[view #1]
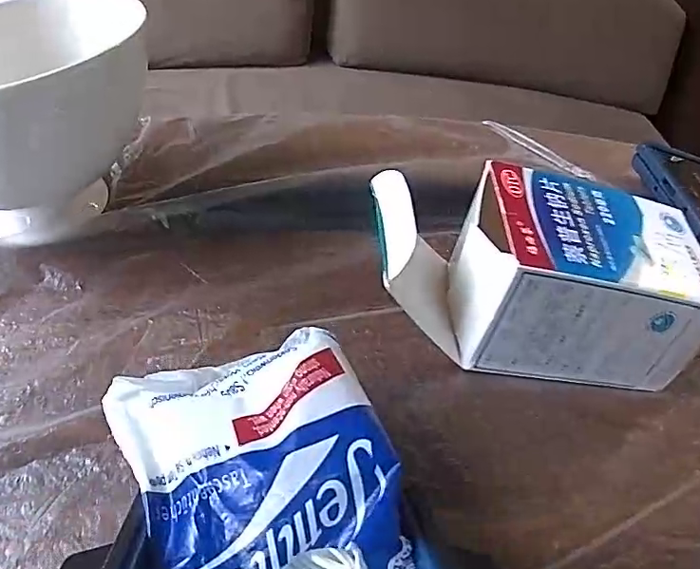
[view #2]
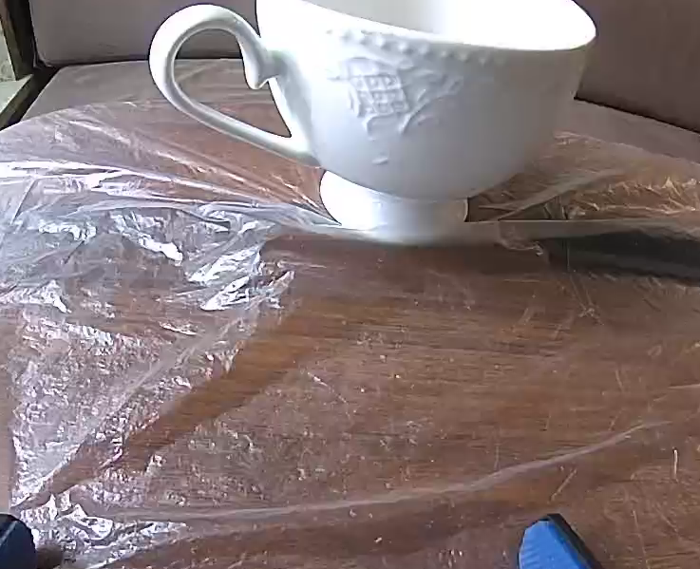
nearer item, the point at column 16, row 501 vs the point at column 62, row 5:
the point at column 16, row 501
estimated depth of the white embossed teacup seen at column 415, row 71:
10.6 cm
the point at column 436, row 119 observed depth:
11.6 cm
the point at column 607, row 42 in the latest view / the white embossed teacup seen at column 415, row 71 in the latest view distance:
125.6 cm
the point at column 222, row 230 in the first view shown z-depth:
19.4 cm
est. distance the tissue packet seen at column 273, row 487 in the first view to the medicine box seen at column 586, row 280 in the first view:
9.6 cm
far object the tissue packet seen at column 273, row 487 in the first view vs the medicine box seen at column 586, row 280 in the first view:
the medicine box
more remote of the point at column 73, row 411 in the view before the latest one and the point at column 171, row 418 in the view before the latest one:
the point at column 73, row 411 in the view before the latest one
